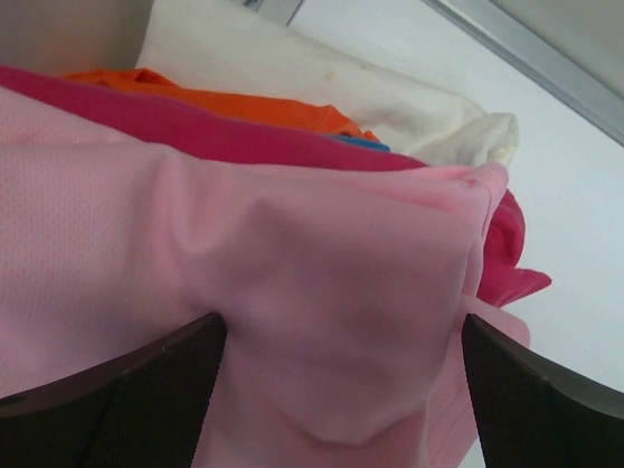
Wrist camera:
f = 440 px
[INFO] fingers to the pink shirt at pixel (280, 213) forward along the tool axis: 0.3 in
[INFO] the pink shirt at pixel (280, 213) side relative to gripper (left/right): left
